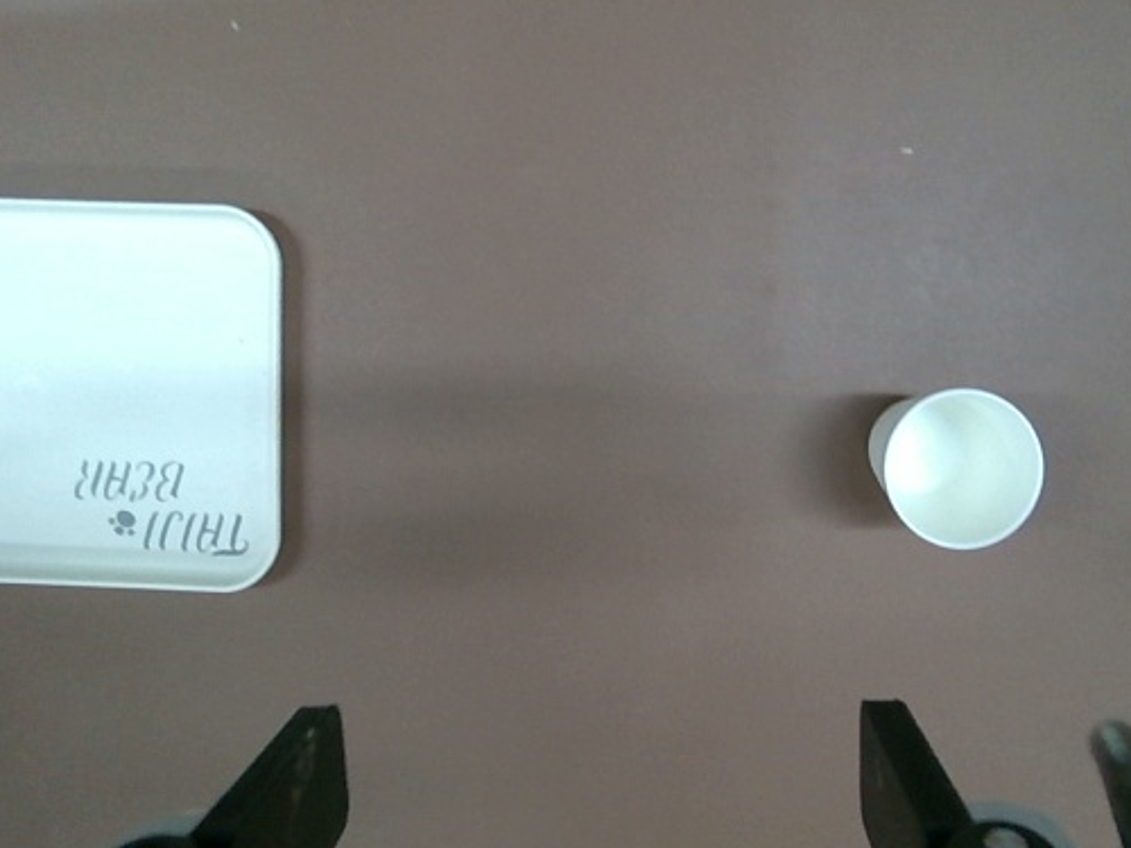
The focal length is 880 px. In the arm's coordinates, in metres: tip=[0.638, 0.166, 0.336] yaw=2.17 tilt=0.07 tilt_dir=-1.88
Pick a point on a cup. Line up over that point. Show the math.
Cup: at (962, 471)
Where the gripper would land: (661, 466)
Gap right in the picture ≈ 0.167 m
Gap up in the picture ≈ -0.003 m
Picture right, in the arm's axes = (cos(yaw), sin(yaw)) = (cos(2.17), sin(2.17)) = (-0.564, 0.826)
Picture up, in the arm's axes = (-sin(yaw), cos(yaw)) = (-0.826, -0.564)
Move = gap right · picture right + gap up · picture up = 0.167 · (-0.564, 0.826) + (-0.003) · (-0.826, -0.564) = (-0.092, 0.140) m
Target = tip + move = (0.638, 0.166) + (-0.092, 0.140) = (0.546, 0.306) m
Distance to move = √((-0.092)² + 0.140²) = 0.168 m
Lined up before moving (within 0.02 m)? 0.168 ≥ 0.02, so no
